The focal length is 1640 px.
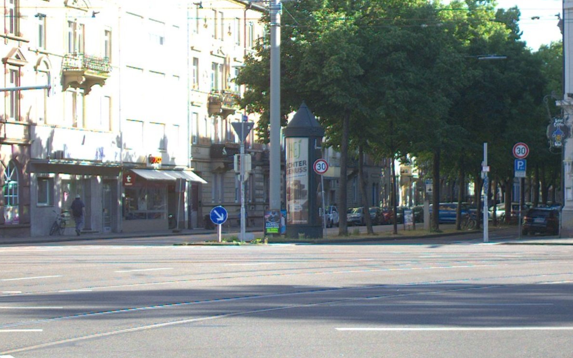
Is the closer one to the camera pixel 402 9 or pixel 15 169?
pixel 402 9

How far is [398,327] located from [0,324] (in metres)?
4.18

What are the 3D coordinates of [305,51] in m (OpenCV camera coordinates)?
(0.77, -5.31, 68.77)

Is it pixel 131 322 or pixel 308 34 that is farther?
pixel 308 34

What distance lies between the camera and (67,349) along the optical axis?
14634mm

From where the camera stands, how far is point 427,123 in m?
78.0

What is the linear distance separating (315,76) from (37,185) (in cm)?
1563

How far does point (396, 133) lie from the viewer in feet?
256

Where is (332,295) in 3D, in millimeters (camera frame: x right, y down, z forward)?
(616, 1550, 21938)

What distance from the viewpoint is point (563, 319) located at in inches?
729

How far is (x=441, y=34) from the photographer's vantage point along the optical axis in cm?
6942

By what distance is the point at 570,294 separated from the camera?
73.6 ft

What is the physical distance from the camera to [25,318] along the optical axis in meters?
18.1

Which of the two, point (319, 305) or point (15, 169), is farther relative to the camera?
point (15, 169)

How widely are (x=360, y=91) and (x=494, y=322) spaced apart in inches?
1999

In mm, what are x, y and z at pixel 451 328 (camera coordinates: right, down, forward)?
(1744, 1563, 17302)

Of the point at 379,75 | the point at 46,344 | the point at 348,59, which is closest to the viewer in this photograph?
the point at 46,344

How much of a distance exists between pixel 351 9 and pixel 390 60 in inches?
121

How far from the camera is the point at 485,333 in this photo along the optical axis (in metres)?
16.7

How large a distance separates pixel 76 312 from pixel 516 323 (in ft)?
16.3

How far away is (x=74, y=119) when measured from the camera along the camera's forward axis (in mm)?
79879

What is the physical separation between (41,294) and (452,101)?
5446 cm

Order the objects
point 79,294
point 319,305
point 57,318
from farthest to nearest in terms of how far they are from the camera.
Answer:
1. point 79,294
2. point 319,305
3. point 57,318
